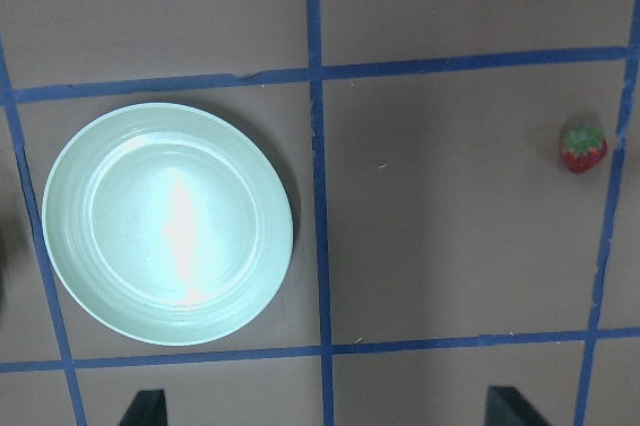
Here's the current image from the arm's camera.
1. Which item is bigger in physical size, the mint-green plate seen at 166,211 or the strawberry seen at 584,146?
mint-green plate
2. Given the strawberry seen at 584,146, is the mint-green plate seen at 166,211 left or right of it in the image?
left
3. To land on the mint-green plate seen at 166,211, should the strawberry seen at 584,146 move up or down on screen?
down
